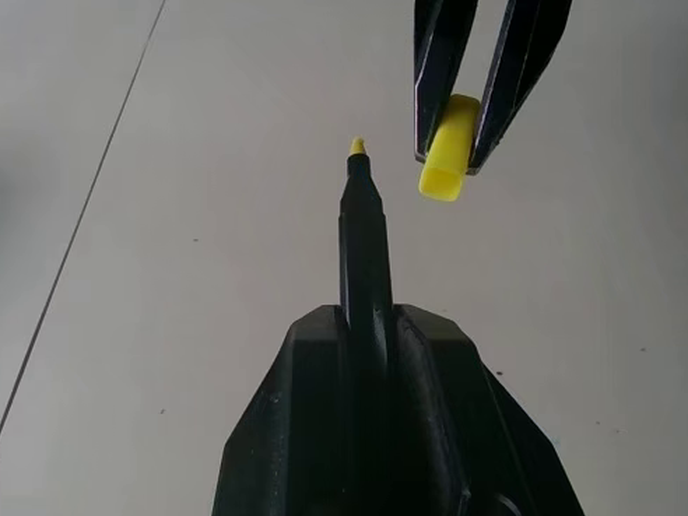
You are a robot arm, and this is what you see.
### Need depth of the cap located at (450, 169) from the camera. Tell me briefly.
The cap located at (450, 169) appears at a camera distance of 5 in.

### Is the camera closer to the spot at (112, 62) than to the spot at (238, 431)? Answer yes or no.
No

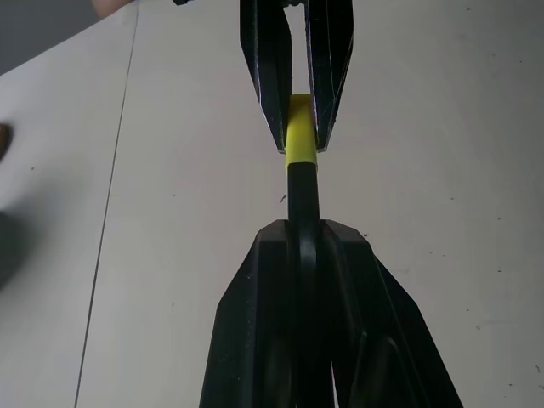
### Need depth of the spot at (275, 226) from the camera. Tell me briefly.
The spot at (275, 226) appears at a camera distance of 3 in.

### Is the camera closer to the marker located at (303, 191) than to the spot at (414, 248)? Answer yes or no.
Yes

